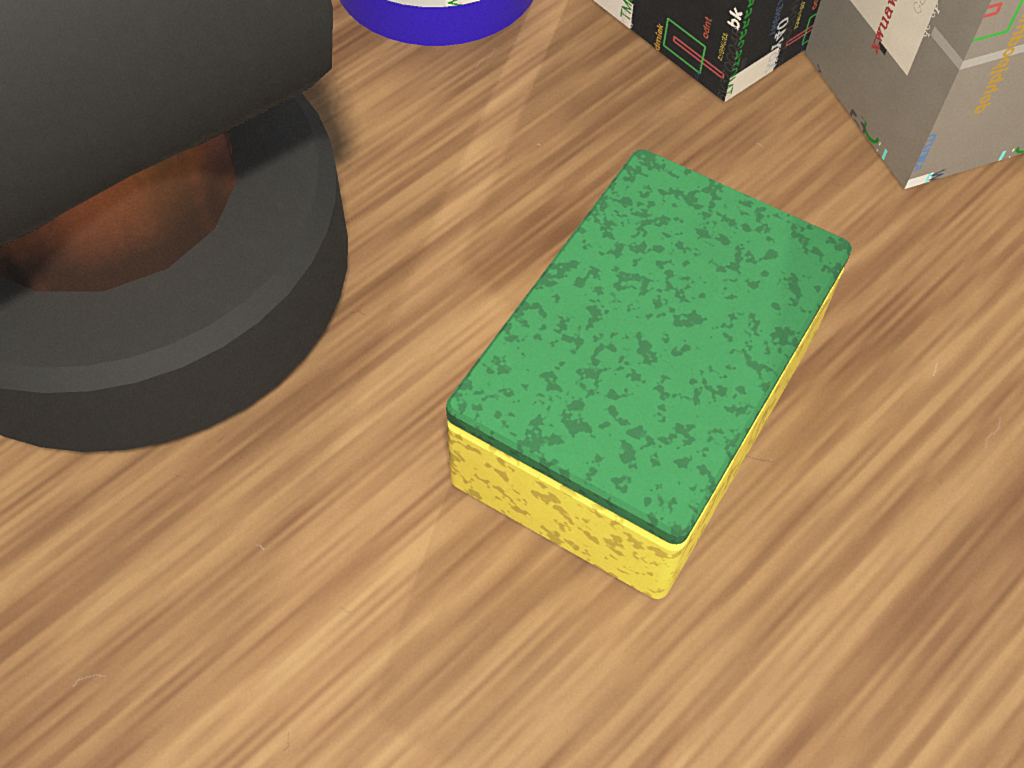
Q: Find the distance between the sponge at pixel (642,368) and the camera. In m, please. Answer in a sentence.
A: Relative to the camera, the sponge at pixel (642,368) sits at a depth of 0.25 metres.
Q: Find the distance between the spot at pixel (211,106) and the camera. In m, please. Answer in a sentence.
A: Relative to the camera, the spot at pixel (211,106) sits at a depth of 0.23 metres.
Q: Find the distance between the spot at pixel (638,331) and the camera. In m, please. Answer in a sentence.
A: Relative to the camera, the spot at pixel (638,331) sits at a depth of 0.25 metres.
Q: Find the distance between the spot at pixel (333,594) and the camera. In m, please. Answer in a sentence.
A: Relative to the camera, the spot at pixel (333,594) sits at a depth of 0.26 metres.
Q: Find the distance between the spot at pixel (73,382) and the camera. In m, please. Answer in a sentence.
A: Relative to the camera, the spot at pixel (73,382) sits at a depth of 0.25 metres.
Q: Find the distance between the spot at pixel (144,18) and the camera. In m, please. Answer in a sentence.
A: Relative to the camera, the spot at pixel (144,18) sits at a depth of 0.20 metres.
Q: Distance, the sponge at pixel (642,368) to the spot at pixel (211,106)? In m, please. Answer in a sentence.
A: In the real scene, the sponge at pixel (642,368) and the spot at pixel (211,106) are separated by 0.10 metres, point to point.
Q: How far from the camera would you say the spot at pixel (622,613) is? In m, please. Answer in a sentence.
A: The camera sees the spot at pixel (622,613) at a depth of 0.26 metres.
